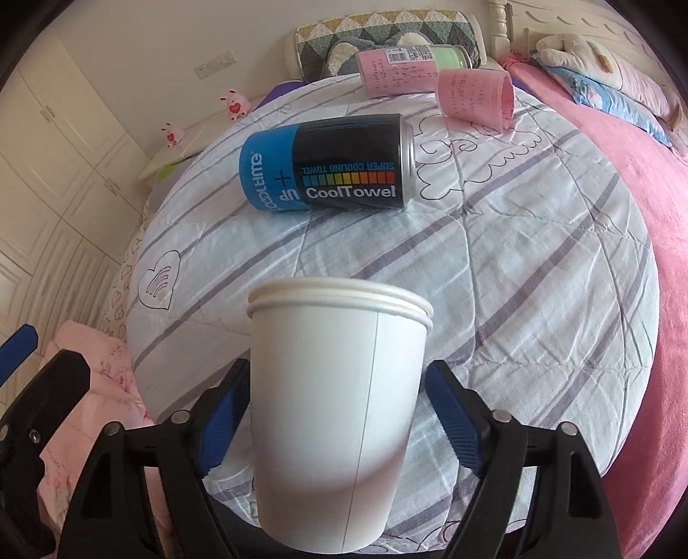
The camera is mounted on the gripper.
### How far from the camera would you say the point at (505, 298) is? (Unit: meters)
0.123 m.

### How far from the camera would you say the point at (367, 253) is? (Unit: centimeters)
16.0 cm.

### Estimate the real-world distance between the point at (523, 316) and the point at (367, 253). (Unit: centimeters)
9.8 cm.

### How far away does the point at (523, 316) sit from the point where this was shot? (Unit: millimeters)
115 mm.

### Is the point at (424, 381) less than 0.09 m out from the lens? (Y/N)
N.

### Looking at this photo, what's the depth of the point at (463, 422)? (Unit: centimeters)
7.5 cm.

